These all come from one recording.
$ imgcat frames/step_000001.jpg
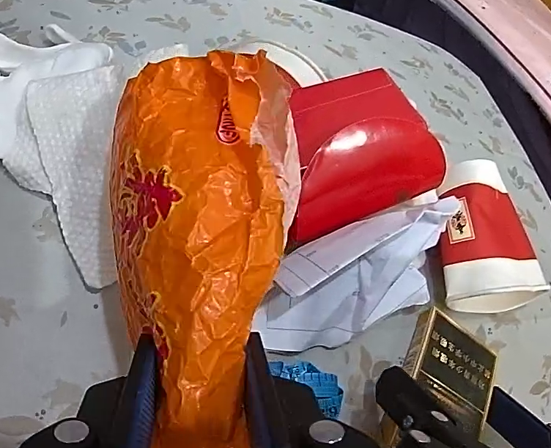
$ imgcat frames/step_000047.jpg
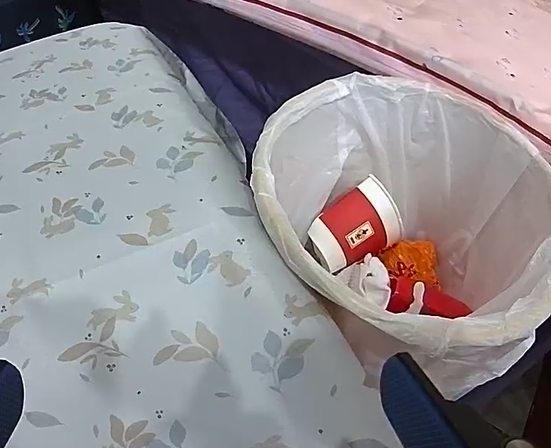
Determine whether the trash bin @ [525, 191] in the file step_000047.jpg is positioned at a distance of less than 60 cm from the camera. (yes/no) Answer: Yes.
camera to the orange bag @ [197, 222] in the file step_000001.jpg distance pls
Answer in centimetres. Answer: Around 10.7 cm.
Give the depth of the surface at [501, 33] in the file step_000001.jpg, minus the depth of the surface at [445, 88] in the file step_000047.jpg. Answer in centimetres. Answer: 14.6 cm.
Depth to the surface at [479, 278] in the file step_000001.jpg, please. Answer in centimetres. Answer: Around 22.5 cm.
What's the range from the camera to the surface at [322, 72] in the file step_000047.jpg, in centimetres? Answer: Around 60.6 cm.
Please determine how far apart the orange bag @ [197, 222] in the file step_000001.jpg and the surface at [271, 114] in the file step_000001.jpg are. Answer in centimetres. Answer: Around 4.4 cm.
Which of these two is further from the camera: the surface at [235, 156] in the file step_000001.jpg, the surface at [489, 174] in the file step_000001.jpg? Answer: The surface at [489, 174] in the file step_000001.jpg.
